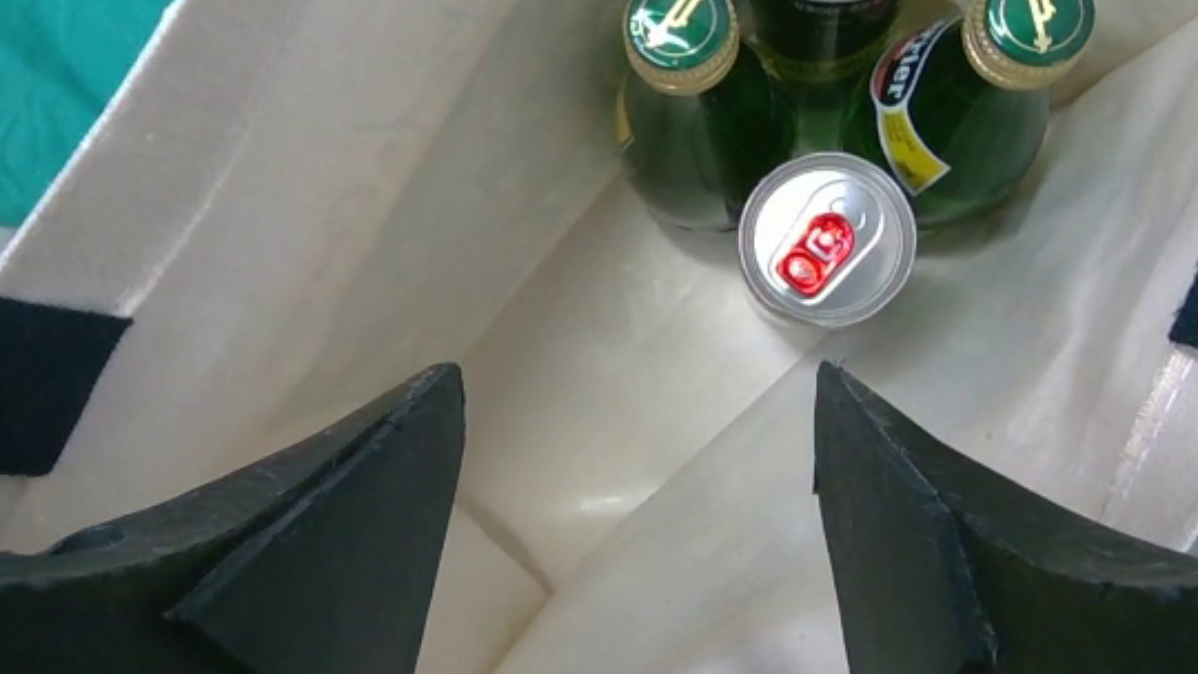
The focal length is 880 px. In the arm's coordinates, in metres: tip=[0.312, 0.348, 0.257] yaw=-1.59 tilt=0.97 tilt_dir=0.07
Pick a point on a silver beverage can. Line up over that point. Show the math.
Silver beverage can: pixel (828, 238)
Going straight down, the gripper lands at: (723, 369)
Gap right in the image ≈ 0.039 m
Gap up in the image ≈ 0.040 m
Image right, in the arm's axes = (cos(yaw), sin(yaw)) = (cos(-1.59), sin(-1.59)) = (-0.019, -1.000)
Image up, in the arm's axes = (-sin(yaw), cos(yaw)) = (1.000, -0.019)
Move = gap right × image right + gap up × image up = 0.039 × (-0.019, -1.000) + 0.040 × (1.000, -0.019) = (0.039, -0.040) m
New position = tip + move = (0.312, 0.348) + (0.039, -0.040) = (0.351, 0.308) m
Distance to move = √(0.039² + (-0.040)²) = 0.056 m
Already lined up (within 0.02 m)? 0.056 ≥ 0.02, so no
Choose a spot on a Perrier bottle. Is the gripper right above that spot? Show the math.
Perrier bottle: pixel (950, 111)
Going straight down, the gripper lands at: (723, 369)
Gap right in the image ≈ 0.075 m
Gap up in the image ≈ 0.075 m
Image right, in the arm's axes = (cos(yaw), sin(yaw)) = (cos(-1.59), sin(-1.59)) = (-0.019, -1.000)
Image up, in the arm's axes = (-sin(yaw), cos(yaw)) = (1.000, -0.019)
Move = gap right × image right + gap up × image up = 0.075 × (-0.019, -1.000) + 0.075 × (1.000, -0.019) = (0.074, -0.076) m
New position = tip + move = (0.312, 0.348) + (0.074, -0.076) = (0.386, 0.272) m
Distance to move = √(0.074² + (-0.076)²) = 0.106 m
Lined up (within 0.02 m)? 0.106 ≥ 0.02, so no
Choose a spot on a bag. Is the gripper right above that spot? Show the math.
Bag: pixel (344, 182)
Going straight down, the gripper lands at: (723, 369)
Gap right in the image ≈ -0.086 m
Gap up in the image ≈ 0.049 m
Image right, in the arm's axes = (cos(yaw), sin(yaw)) = (cos(-1.59), sin(-1.59)) = (-0.019, -1.000)
Image up, in the arm's axes = (-sin(yaw), cos(yaw)) = (1.000, -0.019)
Move = gap right × image right + gap up × image up = -0.086 × (-0.019, -1.000) + 0.049 × (1.000, -0.019) = (0.051, 0.085) m
New position = tip + move = (0.312, 0.348) + (0.051, 0.085) = (0.363, 0.433) m
Distance to move = √(0.051² + 0.085²) = 0.099 m
Lined up (within 0.02 m)? 0.099 ≥ 0.02, so no
